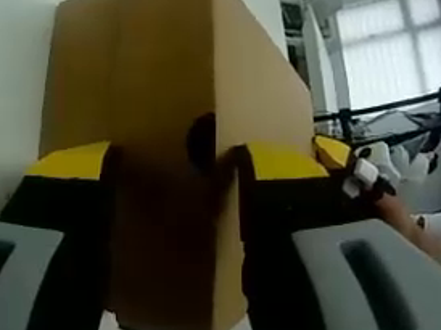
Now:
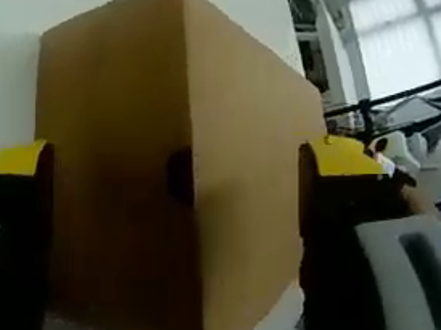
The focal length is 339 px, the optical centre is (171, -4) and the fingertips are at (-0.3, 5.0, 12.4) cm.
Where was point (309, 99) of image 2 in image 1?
[303, 97]
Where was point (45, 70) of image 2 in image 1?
[60, 42]
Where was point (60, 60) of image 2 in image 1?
[78, 32]
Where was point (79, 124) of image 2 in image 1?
[95, 98]
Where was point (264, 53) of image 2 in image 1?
[270, 45]
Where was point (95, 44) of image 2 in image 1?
[117, 17]
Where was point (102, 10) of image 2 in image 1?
out of view
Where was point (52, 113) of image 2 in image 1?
[67, 88]
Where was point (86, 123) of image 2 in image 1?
[101, 96]
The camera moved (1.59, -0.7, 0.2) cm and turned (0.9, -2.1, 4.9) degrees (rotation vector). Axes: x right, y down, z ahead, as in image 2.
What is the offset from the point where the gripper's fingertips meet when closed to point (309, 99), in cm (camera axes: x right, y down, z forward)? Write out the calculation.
In image 1: (303, 97)
Lens distortion: large, but it has little effect on this depth
With the camera's turn undone = (303, 97) rotated by (-0.9, 2.1, -4.9) degrees = (327, 92)
Shift in x = 327 - 309 = 18 px
Pixels from centre = 327 - 171 = 156 px
Depth = (focal length * move right - pixels from centre * move ahead) / shift = (339 * 1.59 - 156 * 0.2) / 18 = (539.01 - 31.2) / 18 = 507.81 / 18 = 28.2 cm
Right of the camera ≈ 12.7 cm
Down from the camera ≈ 9.4 cm
Offset = (right, down, depth) - fingertips = (12.7, 9.4, 28.2) - (-0.3, 5.0, 12.4) = (13.0, 4.4, 15.8) cm
Is that point where the fingertips would close? no
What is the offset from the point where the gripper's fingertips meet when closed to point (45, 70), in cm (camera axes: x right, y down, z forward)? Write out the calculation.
In image 1: (60, 42)
Lens distortion: too large to triangulate
Depth by eye ≈ 16.3 cm
Right of the camera ≈ -6.5 cm
Down from the camera ≈ 3.8 cm
Offset = (right, down, depth) - fingertips = (-6.5, 3.8, 16.3) - (-0.3, 5.0, 12.4) = (-6.2, -1.2, 3.9) cm
Is that point where the fingertips would close? no
